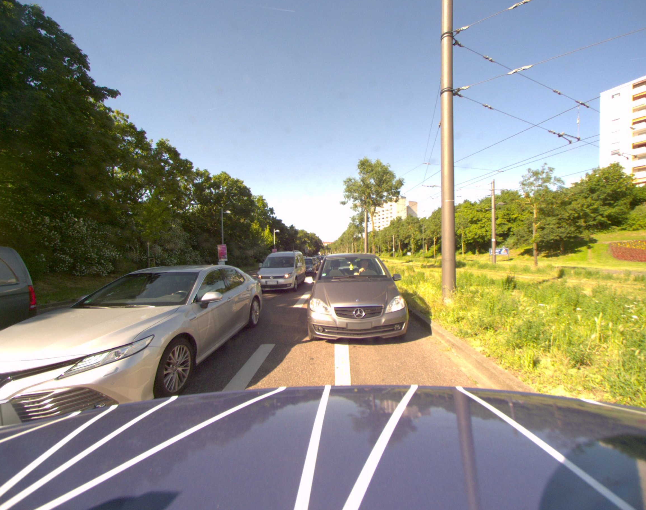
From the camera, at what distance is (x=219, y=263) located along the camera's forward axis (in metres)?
29.6

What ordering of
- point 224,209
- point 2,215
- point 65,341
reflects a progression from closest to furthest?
point 65,341 < point 2,215 < point 224,209

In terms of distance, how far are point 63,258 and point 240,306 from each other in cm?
1498

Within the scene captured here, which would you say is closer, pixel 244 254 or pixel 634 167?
pixel 244 254

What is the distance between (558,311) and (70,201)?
67.4 ft

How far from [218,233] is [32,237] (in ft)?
58.2

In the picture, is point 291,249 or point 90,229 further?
point 291,249

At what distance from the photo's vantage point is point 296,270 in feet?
38.4

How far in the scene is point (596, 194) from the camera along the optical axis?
114ft

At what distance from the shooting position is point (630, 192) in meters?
36.8

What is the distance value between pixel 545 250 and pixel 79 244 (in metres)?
51.7

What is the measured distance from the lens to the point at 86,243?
1522cm

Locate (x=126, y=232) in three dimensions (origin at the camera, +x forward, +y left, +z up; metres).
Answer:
(17.98, 13.56, 1.53)

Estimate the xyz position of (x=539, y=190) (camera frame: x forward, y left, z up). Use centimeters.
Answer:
(1831, -1570, 468)

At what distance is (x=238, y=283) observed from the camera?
5424 millimetres

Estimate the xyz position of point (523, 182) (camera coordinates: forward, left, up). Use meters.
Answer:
(18.97, -15.05, 5.44)

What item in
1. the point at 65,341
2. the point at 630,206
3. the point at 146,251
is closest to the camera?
the point at 65,341

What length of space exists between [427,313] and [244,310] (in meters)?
4.20

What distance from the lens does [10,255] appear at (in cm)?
1202

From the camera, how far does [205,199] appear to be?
27697mm

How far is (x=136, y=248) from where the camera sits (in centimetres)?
1976

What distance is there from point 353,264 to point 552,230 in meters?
38.3

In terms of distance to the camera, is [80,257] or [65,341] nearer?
[65,341]
